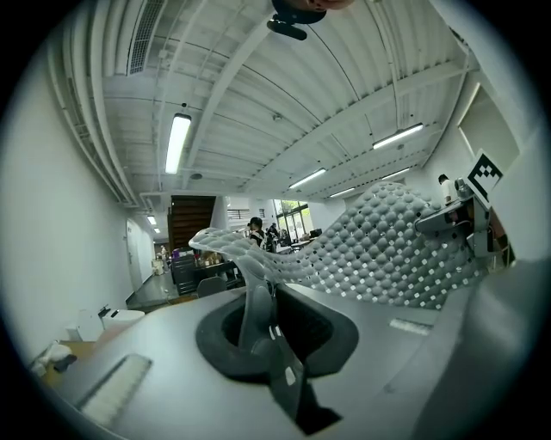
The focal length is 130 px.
Q1. Estimate the distance between the camera and point (159, 186).
A1. 2.19 meters

Q2. Based on this photo, what's the distance between point (159, 186) and point (231, 119)?
A2. 2.10 meters

Q3. Range to point (172, 300)?
A3. 1.95 meters

